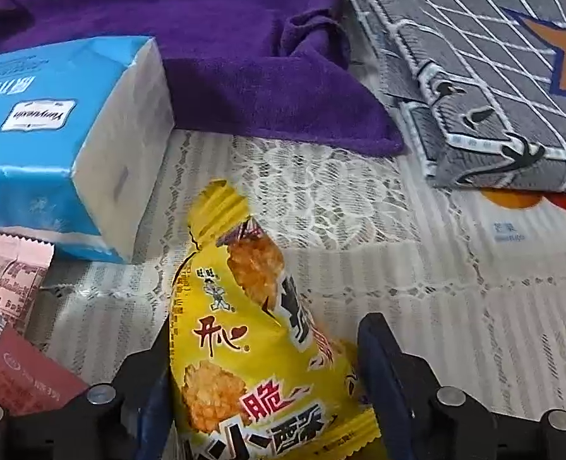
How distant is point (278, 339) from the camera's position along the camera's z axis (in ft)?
0.28

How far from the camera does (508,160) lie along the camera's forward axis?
143 mm

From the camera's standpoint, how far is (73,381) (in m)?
0.10

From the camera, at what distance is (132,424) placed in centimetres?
6.9

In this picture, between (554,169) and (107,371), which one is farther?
(554,169)

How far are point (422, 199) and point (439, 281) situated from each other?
42 mm

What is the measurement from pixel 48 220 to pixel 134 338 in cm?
5.0

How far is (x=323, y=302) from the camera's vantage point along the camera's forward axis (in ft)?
0.44

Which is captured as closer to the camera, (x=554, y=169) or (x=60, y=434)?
(x=60, y=434)

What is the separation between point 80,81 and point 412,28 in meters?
0.16

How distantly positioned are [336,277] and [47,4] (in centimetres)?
39.5

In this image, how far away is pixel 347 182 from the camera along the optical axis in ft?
0.55

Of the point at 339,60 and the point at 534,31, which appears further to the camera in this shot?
the point at 534,31

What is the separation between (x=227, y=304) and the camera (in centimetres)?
8.6

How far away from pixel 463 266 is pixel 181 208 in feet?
0.39

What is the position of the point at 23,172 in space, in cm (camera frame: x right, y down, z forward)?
(-7.8, -1.7, 9.7)

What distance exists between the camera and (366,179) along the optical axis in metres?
0.17

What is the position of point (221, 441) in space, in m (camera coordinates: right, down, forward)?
(-0.014, 0.050, 0.082)

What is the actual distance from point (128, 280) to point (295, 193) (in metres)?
0.08

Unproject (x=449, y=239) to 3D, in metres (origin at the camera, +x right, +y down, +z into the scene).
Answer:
(0.069, 0.004, 0.151)

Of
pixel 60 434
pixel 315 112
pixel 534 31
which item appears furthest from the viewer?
pixel 534 31

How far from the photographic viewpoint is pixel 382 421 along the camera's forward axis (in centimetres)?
8.4

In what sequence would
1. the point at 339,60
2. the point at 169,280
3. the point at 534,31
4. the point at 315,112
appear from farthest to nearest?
the point at 534,31
the point at 339,60
the point at 315,112
the point at 169,280
